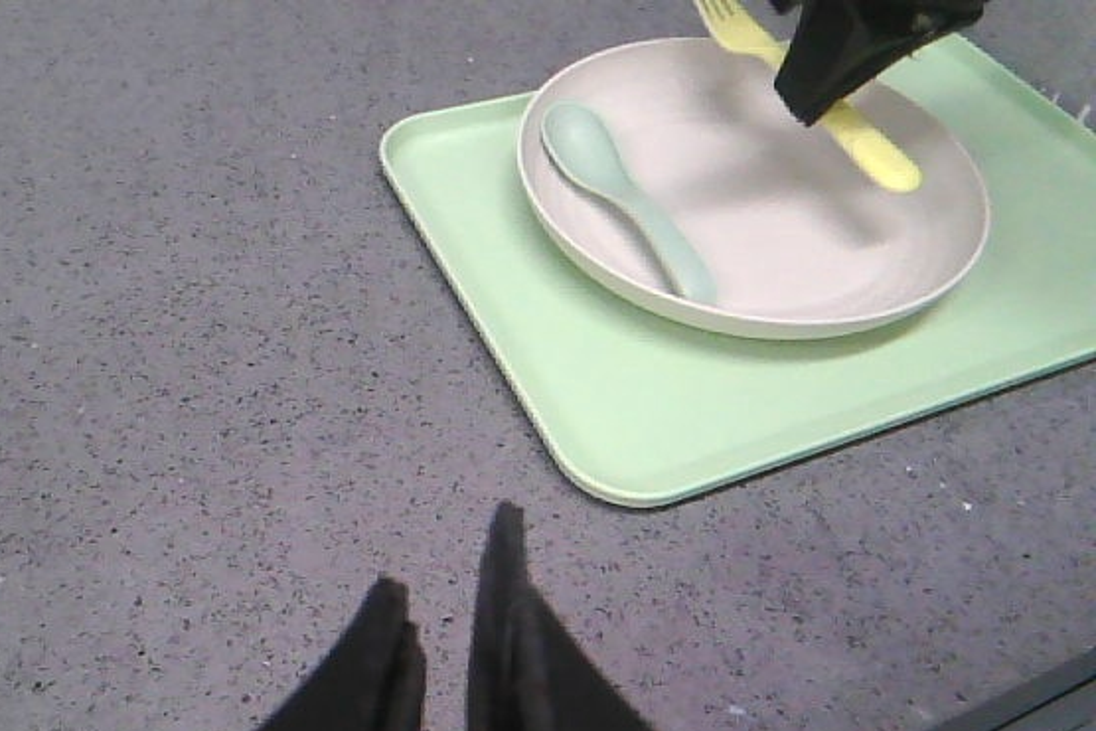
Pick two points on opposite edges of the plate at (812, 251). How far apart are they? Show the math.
Physical size ≈ 21.7 cm
Edge pixels: (520, 138), (978, 252)
Apparent size = √((978 - 520)² + (252 - 138)²) = 472 px
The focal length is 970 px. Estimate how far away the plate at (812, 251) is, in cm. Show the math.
Depth = focal length × physical size / apparent size = 970 × 21.7 / 472 = 44.6 cm
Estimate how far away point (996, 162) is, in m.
0.529
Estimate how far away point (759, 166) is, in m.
0.514
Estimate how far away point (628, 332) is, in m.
0.433
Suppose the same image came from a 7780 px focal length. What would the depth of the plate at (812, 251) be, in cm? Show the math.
Depth = focal length × physical size / apparent size = 7780 × 21.7 / 472 = 357.7 cm
